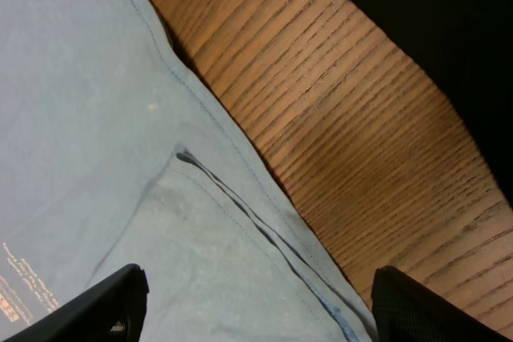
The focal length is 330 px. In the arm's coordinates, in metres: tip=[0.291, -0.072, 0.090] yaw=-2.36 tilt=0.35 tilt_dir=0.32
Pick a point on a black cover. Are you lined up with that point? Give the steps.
Black cover: pixel (491, 35)
Where the gripper would land: (314, 180)
Error right in the image ≈ 0.073 m
Error up in the image ≈ 0.075 m
Image right, in the arm's axes = (cos(yaw), sin(yaw)) = (cos(-2.36), sin(-2.36)) = (-0.710, -0.704)
Image up, in the arm's axes = (-sin(yaw), cos(yaw)) = (0.704, -0.710)
Move = error right × image right + error up × image up = 0.073 × (-0.710, -0.704) + 0.075 × (0.704, -0.710) = (0.001, -0.105) m
Target = tip + move = (0.291, -0.072) + (0.001, -0.105) = (0.292, -0.177) m
Distance to move = √(0.001² + (-0.105)²) = 0.105 m
Lined up (within 0.02 m)? 0.105 ≥ 0.02, so no
